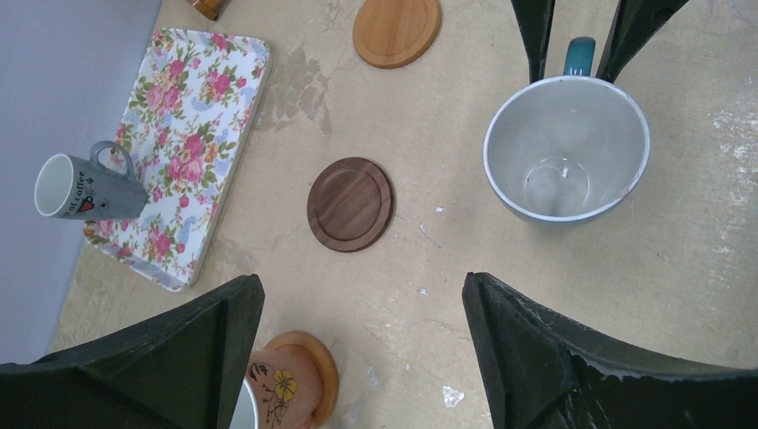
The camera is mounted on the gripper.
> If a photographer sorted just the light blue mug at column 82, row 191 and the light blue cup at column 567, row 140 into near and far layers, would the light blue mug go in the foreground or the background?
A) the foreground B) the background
B
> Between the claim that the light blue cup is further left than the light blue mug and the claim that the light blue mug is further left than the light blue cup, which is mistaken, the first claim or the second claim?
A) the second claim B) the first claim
B
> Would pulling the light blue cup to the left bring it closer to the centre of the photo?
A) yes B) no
A
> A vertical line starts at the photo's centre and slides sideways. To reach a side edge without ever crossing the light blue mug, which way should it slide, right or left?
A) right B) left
A
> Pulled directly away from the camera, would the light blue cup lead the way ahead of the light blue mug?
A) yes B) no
B
